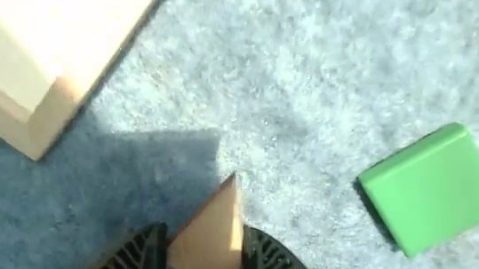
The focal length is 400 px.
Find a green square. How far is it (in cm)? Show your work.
Position in the image: (427, 192)
Edge pixels: (408, 147), (456, 234)
Size in pixels = √((456 - 408)² + (234 - 147)²) = 99 px
Real size ≈ 3.5 cm
Distance from the camera = focal length · real size / size in pixels = 400 · 3.5 / 99 = 14.1 cm
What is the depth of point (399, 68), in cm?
12.4
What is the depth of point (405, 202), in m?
0.13
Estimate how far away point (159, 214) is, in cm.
15.0
